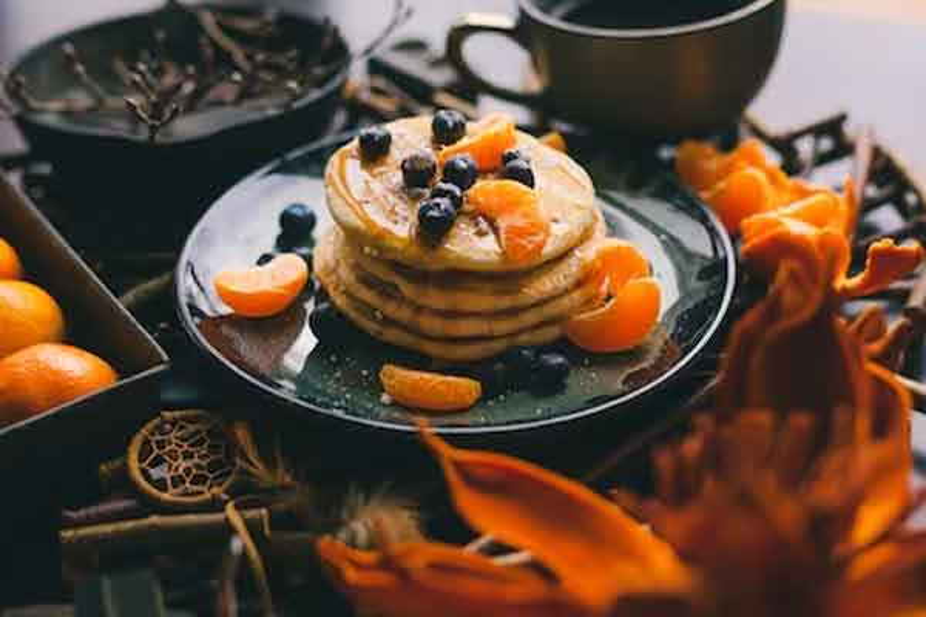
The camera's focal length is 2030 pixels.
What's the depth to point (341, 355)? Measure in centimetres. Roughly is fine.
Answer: Depth: 80 centimetres.
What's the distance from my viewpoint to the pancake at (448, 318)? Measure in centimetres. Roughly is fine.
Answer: The depth is 79 centimetres.
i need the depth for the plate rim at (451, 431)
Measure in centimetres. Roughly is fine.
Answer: The depth is 74 centimetres.
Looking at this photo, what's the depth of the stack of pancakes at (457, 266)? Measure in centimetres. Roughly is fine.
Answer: Estimated at 78 centimetres.
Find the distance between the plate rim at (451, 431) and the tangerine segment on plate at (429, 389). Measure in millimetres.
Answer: I get 22 millimetres.
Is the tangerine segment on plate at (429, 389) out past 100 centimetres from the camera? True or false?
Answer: False.
